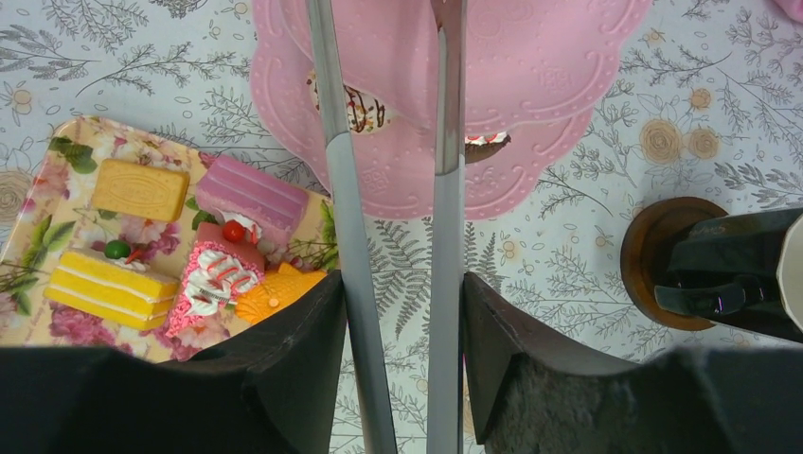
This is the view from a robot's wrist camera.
Question: Report the vector from the camera to the pink-red cake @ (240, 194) as three numbers in mm, with axes x right, y down, z forward.
Answer: (-106, -24, 262)

Question: Output the position of the yellow biscuit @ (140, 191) minus the position of the fingertips, along camera axes x right, y down, z forward, in mm.
Answer: (-180, -46, 128)

